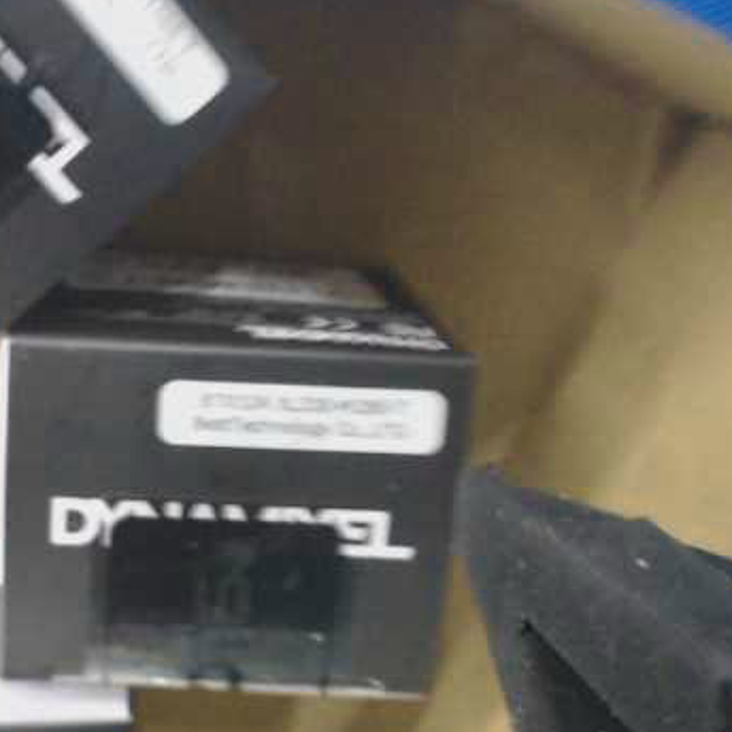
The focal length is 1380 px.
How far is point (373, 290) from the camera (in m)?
0.200
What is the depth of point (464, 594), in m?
0.230
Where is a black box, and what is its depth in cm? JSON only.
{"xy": [196, 409], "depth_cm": 17.0}
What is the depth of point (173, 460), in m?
0.172
